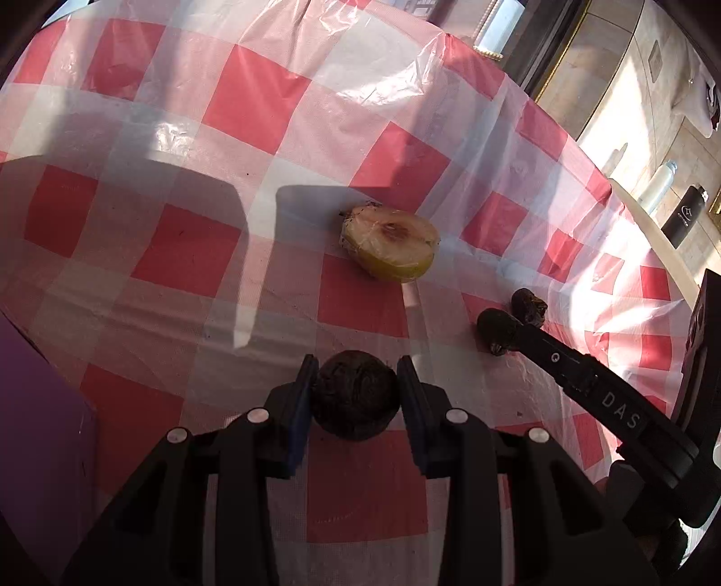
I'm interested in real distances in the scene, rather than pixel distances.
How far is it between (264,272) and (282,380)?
0.217 feet

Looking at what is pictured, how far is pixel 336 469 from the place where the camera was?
10.2 cm

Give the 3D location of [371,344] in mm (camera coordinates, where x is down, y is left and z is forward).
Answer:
(26, -7, 152)

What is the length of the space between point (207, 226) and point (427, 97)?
0.16 m

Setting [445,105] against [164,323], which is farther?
[445,105]

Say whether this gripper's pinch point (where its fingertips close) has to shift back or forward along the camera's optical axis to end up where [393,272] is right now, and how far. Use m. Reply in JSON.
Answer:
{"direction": "forward", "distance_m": 0.033}

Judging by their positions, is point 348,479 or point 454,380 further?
point 454,380

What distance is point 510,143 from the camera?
0.17 m

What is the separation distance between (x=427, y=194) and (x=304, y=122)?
102 millimetres

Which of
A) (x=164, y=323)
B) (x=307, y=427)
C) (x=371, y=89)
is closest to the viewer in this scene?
(x=307, y=427)

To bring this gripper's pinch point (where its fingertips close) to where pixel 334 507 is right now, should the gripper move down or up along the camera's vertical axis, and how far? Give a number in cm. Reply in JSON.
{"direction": "down", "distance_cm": 5.2}

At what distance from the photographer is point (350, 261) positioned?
7.37 inches

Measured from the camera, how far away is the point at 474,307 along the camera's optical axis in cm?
21.0

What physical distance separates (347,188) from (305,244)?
0.05 m

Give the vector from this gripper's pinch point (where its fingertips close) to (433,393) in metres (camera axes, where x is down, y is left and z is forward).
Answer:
(0.000, -0.027, -0.036)

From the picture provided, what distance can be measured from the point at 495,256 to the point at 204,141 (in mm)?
261

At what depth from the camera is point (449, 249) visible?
233mm

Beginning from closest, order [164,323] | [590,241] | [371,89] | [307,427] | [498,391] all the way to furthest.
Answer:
[307,427], [164,323], [371,89], [498,391], [590,241]

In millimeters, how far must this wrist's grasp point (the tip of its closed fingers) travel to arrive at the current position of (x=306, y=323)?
38

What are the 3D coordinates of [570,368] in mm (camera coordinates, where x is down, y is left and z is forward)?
(35, -104, 105)

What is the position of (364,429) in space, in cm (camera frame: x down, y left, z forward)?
(5.0, -0.2, 9.7)

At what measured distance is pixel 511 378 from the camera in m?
0.18

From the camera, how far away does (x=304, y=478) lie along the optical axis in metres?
0.10

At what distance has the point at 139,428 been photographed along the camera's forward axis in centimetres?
7.8

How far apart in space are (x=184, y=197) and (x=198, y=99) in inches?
2.51

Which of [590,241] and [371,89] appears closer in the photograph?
[371,89]

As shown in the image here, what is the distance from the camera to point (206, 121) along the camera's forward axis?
0.12 metres
